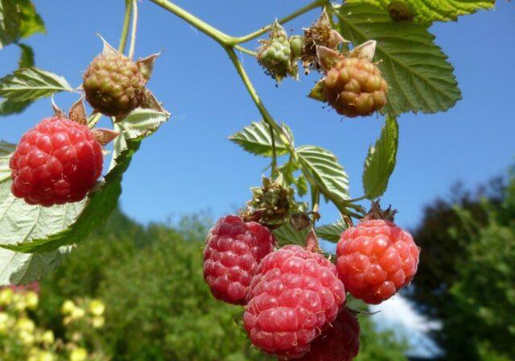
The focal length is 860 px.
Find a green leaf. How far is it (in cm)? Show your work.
Position in the image: (402, 60)
Endpoints: (349, 5), (449, 106)
Size in the image = √((449 − 349)² + (106 − 5)²) = 142 px
Physical size ≈ 3.4 cm
Depth = focal length × physical size ÷ size in the image = 860 × 3.4 ÷ 142 = 20.6 cm
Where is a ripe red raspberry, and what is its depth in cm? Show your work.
Position in the image: (292, 300)
Endpoints: (266, 352), (316, 253)
Size in the image = √((316 − 266)² + (352 − 253)²) = 111 px
Physical size ≈ 2.2 cm
Depth = focal length × physical size ÷ size in the image = 860 × 2.2 ÷ 111 = 17.0 cm
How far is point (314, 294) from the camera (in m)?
0.173
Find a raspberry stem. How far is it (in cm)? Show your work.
Position in the image: (273, 155)
Endpoints: (270, 125), (274, 178)
Size in the image = √((274 − 270)² + (178 − 125)²) = 53 px
Physical size ≈ 1.4 cm
Depth = focal length × physical size ÷ size in the image = 860 × 1.4 ÷ 53 = 22.7 cm
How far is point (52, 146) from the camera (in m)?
0.186
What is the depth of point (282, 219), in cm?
20.4
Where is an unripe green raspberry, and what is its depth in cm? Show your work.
Position in the image: (113, 85)
Endpoints: (95, 58), (131, 110)
Size in the image = √((131 − 95)² + (110 − 58)²) = 63 px
Physical size ≈ 1.4 cm
Depth = focal length × physical size ÷ size in the image = 860 × 1.4 ÷ 63 = 19.1 cm
